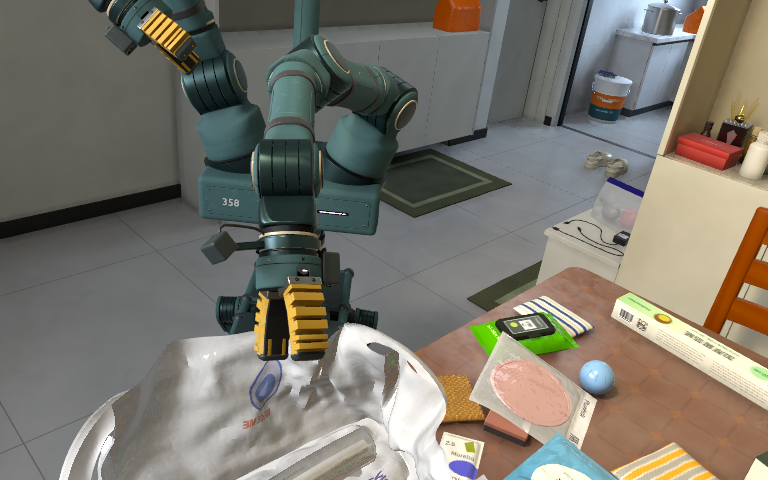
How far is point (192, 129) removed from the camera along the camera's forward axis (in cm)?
301.0

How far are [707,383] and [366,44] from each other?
2589mm

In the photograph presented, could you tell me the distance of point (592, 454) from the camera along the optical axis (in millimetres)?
933

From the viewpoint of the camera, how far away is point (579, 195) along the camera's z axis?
3920mm

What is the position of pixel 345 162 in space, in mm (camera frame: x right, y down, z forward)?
(-81, -164, 1319)

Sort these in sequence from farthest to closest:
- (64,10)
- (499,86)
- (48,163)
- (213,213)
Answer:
(499,86)
(48,163)
(64,10)
(213,213)

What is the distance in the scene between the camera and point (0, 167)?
8.620 ft

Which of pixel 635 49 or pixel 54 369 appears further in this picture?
pixel 635 49

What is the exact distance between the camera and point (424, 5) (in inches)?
156.20

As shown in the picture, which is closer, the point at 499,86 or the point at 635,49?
the point at 499,86

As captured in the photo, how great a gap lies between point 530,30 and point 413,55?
1.789 meters

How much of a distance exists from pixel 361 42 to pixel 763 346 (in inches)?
89.74

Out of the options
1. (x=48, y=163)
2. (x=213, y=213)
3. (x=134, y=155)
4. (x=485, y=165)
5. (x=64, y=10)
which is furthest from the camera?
(x=485, y=165)

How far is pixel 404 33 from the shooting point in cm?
359.1

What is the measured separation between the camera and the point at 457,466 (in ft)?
2.864

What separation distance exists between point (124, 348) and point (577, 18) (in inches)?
161.38

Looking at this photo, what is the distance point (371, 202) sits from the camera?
130.4cm

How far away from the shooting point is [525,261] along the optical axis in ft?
10.108

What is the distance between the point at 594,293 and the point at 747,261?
541 mm

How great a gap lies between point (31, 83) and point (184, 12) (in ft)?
5.797

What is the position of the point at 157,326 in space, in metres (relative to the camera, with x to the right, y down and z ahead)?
(-0.842, 0.322, 2.324)

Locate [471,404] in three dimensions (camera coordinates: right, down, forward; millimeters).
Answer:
(137, 258, 981)

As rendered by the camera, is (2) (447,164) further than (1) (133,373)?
Yes
